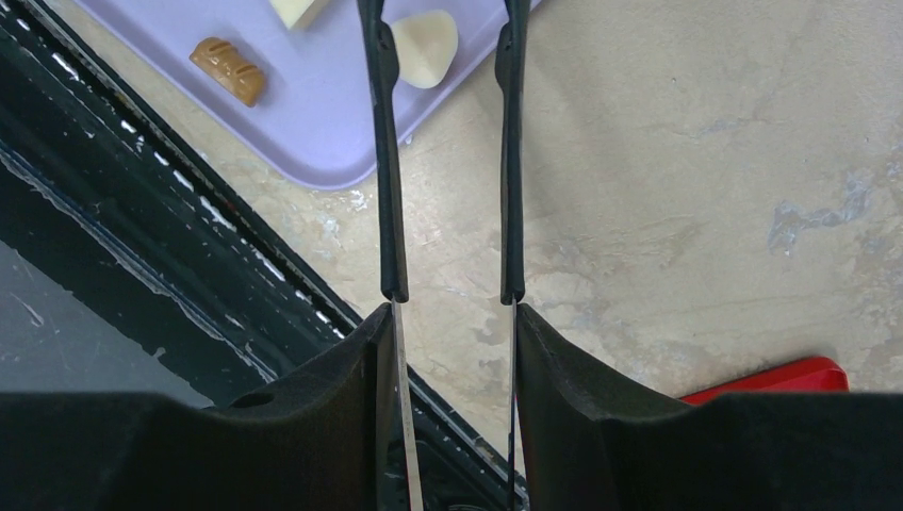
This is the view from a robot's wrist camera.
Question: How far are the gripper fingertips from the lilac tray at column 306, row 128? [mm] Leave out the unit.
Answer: 147

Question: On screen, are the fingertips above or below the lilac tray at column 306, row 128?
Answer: below

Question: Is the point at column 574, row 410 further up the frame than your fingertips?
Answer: no

